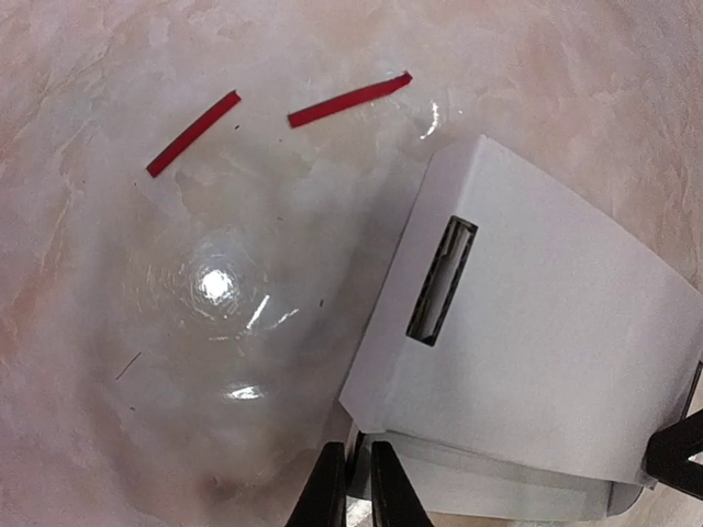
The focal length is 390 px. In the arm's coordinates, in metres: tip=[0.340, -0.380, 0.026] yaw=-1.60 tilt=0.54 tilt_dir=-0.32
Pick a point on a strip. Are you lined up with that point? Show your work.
Strip: pixel (367, 93)
Spot straight below the gripper: (354, 449)
Gap right in the image ≈ 0.007 m
Gap up in the image ≈ 0.105 m
Image right, in the arm's axes = (cos(yaw), sin(yaw)) = (cos(-1.60), sin(-1.60)) = (-0.029, -1.000)
Image up, in the arm's axes = (-sin(yaw), cos(yaw)) = (1.000, -0.029)
Move = gap right * image right + gap up * image up = 0.007 * (-0.029, -1.000) + 0.105 * (1.000, -0.029) = (0.105, -0.010) m
Target = tip + move = (0.340, -0.380) + (0.105, -0.010) = (0.445, -0.390) m
Distance to move = sqrt(0.105^2 + (-0.010)^2) = 0.105 m
Lined up (within 0.02 m)? 0.105 >= 0.02, so no
